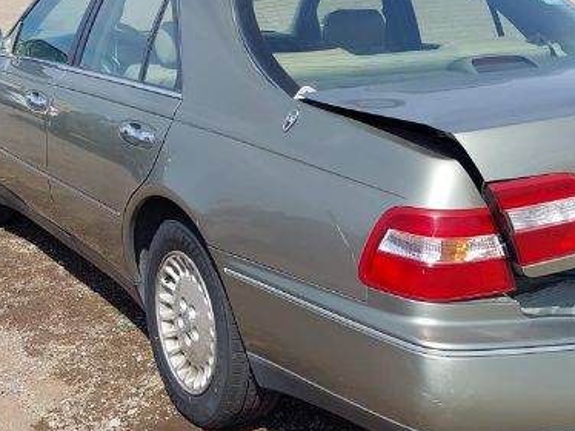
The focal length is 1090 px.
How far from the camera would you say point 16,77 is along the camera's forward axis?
5164 millimetres

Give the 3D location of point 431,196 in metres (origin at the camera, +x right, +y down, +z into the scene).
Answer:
(0.36, -0.05, 2.75)

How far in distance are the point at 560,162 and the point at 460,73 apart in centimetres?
82

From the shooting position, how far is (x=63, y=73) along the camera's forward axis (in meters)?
4.67

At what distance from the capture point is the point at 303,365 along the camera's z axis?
3163 millimetres

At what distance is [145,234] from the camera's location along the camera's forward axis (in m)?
4.04

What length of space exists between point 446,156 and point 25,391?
2198 mm

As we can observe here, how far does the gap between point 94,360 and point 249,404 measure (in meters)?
1.12

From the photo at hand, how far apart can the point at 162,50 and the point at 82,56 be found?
2.41ft

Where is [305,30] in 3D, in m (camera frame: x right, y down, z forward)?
(0.06, -0.63, 3.72)

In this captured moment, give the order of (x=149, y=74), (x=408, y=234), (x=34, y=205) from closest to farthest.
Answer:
1. (x=408, y=234)
2. (x=149, y=74)
3. (x=34, y=205)

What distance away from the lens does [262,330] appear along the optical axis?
3.32 metres

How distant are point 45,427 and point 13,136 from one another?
173 centimetres

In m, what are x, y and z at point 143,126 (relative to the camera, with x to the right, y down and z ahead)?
(-0.51, -0.31, 3.89)

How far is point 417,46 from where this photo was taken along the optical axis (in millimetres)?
3823

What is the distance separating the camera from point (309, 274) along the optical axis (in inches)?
121

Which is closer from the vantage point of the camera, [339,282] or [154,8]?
[339,282]

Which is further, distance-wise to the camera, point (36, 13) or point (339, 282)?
point (36, 13)

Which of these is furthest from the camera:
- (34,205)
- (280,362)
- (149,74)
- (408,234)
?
(34,205)

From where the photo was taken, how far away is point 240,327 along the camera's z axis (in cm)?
344

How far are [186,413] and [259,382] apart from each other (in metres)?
0.49

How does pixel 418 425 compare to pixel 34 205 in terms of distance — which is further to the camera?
pixel 34 205

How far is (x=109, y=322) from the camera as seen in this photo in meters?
4.94
